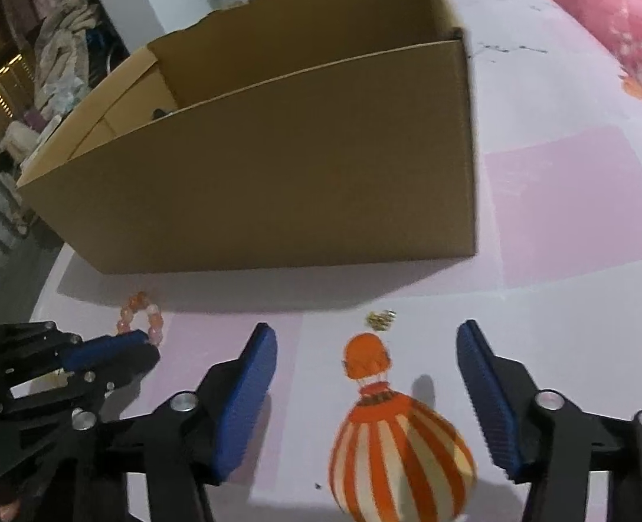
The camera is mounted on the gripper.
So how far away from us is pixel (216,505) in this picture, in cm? 14.3 cm
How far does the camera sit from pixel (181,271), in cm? 24.0 cm
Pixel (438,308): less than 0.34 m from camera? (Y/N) Y
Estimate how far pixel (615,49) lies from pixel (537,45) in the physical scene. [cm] 8.1 cm
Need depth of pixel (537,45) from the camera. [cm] 24.0 cm
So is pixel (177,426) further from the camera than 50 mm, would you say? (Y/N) Y
